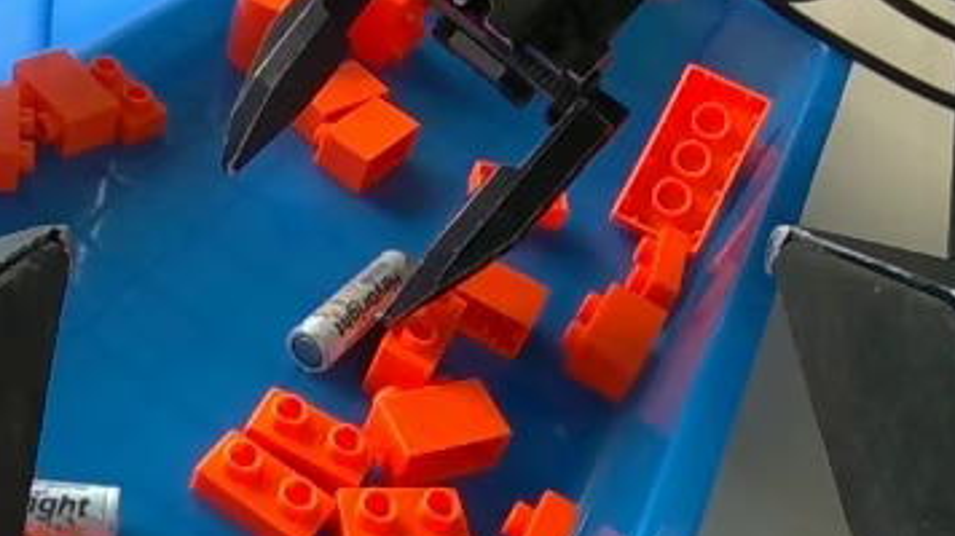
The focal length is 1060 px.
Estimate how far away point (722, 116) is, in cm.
35.0
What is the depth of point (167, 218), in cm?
29.5
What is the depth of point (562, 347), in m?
0.30
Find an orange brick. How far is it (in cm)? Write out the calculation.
Pixel: (245, 483)
Opposite edges: (206, 453), (315, 532)
Apparent span = √((315 − 206)² + (532 − 453)²) = 135 px
Actual span ≈ 2.9 cm
Depth = focal length × actual span / apparent span = 1060 × 2.9 / 135 = 22.8 cm
